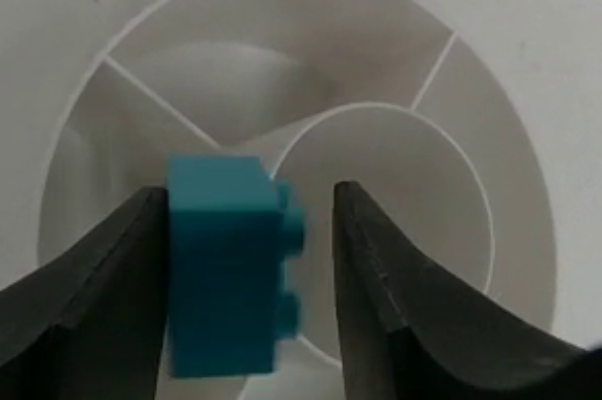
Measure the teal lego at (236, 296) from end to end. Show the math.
Real span ≈ 3.7 cm
Endpoints: (236, 157), (236, 374)
Span in the image = 374 - 157 = 217 px
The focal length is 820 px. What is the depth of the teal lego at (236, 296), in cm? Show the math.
Distance from the camera = focal length * real span / span in the image = 820 * 3.7 / 217 = 14.0 cm
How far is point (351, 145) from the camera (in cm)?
20.1
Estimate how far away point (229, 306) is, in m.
0.133
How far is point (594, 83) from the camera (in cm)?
38.7
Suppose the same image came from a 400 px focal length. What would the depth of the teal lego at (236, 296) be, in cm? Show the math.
Distance from the camera = focal length * real span / span in the image = 400 * 3.7 / 217 = 6.8 cm
